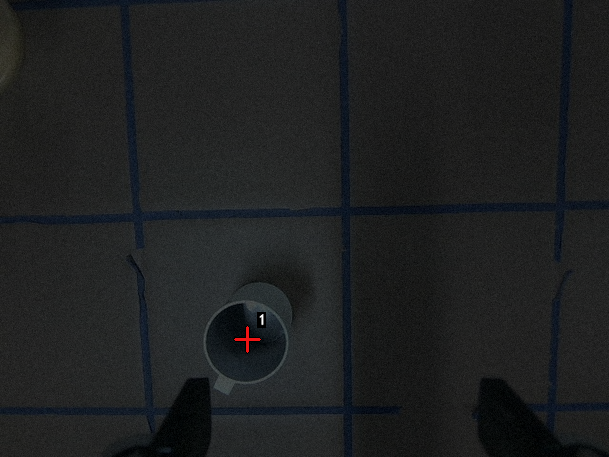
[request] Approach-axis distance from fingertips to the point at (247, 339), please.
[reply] Approx. 34.7 centimeters.
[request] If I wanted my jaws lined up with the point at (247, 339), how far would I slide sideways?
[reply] 8.2 centimeters to the left.
